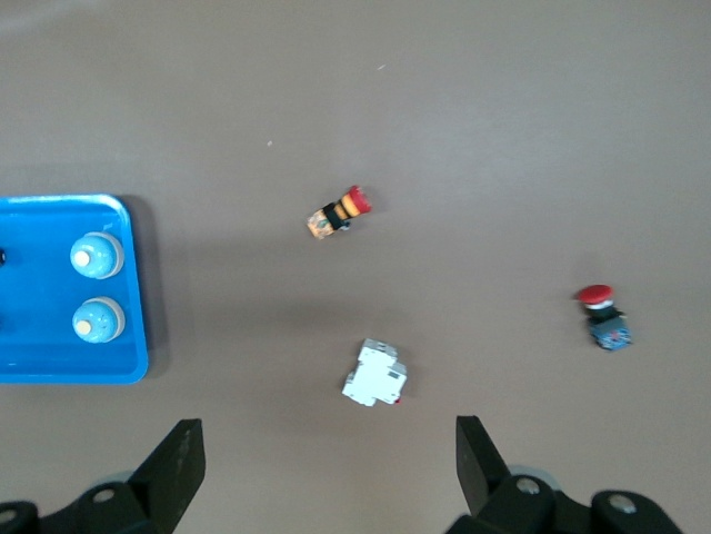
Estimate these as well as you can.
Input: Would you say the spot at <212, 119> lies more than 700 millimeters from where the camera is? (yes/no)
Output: No
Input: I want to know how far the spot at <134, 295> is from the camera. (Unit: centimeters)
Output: It's 57.3 centimeters away.
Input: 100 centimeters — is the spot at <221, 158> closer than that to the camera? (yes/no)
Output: Yes
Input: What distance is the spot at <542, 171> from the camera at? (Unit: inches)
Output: Around 20.6 inches.
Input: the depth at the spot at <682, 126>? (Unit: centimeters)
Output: It's 49.9 centimeters away.
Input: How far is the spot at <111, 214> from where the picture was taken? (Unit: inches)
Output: 23.0 inches from the camera.
